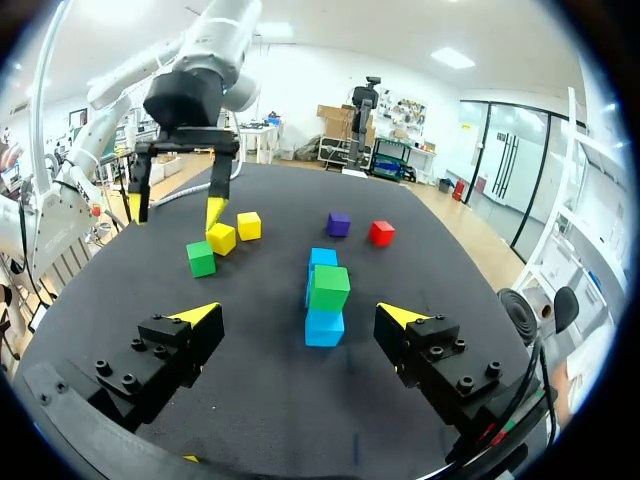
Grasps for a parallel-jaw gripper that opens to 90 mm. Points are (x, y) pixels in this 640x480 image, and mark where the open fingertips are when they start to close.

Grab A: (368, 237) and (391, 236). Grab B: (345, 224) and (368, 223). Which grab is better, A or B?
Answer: A

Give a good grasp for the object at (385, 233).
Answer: [[367, 227], [394, 245]]

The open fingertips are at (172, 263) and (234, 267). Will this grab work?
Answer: Yes

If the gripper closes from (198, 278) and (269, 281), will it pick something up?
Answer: No

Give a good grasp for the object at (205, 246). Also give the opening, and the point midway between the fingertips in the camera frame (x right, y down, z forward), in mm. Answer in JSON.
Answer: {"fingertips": [[183, 268], [221, 259]], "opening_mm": 51, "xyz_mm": [-129, 39, 238]}

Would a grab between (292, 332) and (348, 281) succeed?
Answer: Yes

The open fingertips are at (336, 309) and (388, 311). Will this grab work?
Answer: No

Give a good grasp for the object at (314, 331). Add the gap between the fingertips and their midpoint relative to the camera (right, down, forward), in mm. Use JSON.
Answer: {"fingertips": [[297, 305], [353, 310]], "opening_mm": 52, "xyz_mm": [18, 69, 184]}

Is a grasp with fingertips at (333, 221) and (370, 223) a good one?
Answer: No

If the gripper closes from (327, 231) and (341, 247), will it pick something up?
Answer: No

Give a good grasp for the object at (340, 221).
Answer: [[321, 229], [354, 230]]

